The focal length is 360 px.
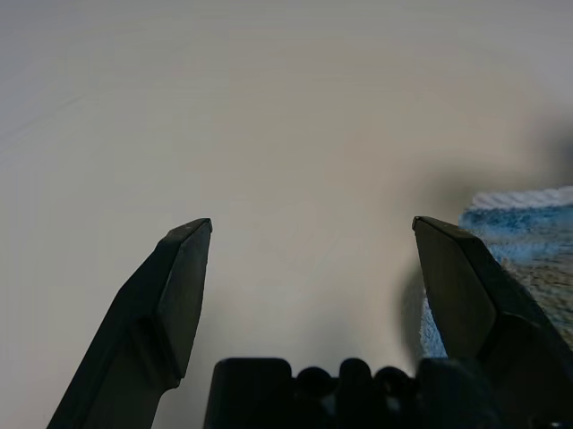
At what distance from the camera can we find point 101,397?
0.206 ft

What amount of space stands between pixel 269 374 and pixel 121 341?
3.2cm

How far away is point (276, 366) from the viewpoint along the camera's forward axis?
62 millimetres

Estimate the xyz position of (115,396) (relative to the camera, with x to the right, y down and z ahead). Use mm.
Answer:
(-33, 35, 67)

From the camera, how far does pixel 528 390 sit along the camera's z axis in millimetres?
73

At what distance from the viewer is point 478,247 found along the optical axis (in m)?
0.10

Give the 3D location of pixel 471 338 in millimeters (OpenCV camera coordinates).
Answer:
(46, 30, 87)

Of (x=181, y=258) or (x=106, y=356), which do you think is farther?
(x=181, y=258)

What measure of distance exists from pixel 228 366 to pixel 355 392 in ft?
0.07

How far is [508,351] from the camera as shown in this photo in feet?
0.26

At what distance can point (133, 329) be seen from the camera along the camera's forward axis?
0.07m

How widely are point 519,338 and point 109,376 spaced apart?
84 millimetres

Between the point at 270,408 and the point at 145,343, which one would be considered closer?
the point at 270,408

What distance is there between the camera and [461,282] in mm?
94

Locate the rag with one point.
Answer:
(528, 242)

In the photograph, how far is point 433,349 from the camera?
20.3cm
